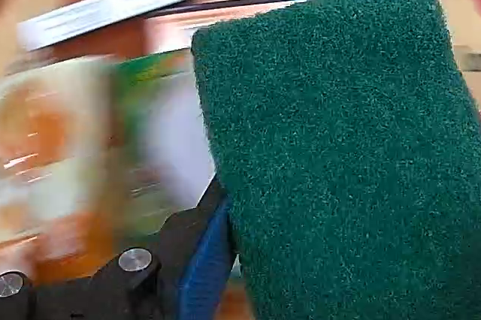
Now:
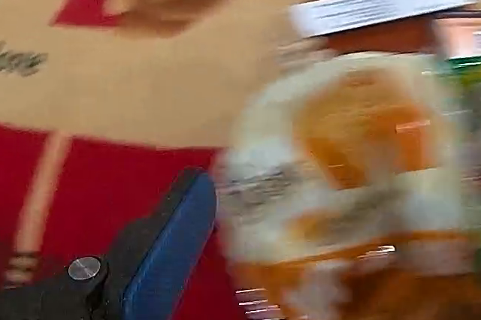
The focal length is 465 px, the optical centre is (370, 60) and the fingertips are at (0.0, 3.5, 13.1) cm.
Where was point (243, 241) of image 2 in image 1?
out of view
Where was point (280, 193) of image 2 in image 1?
out of view
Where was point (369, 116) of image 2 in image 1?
[32, 120]
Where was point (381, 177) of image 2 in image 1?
[46, 172]
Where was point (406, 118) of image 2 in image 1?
[54, 119]
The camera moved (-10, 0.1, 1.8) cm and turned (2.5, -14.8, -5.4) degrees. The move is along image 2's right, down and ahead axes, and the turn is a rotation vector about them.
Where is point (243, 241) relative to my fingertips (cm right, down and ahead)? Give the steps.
In image 1: out of view, so can't triangulate
Depth by eye ≈ 16.0 cm
Right of the camera ≈ -4.7 cm
Down from the camera ≈ 6.8 cm
From the fingertips = (right, down, depth) − fingertips = (-4.7, 6.8, 16.0) − (0.0, 3.5, 13.1) = (-4.7, 3.3, 2.9) cm
Between the fingers? no
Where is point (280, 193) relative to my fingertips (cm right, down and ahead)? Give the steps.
In image 1: out of view, so can't triangulate
Depth by eye ≈ 16.4 cm
Right of the camera ≈ -3.3 cm
Down from the camera ≈ 4.9 cm
From the fingertips = (right, down, depth) − fingertips = (-3.3, 4.9, 16.4) − (0.0, 3.5, 13.1) = (-3.3, 1.4, 3.3) cm
Between the fingers? no
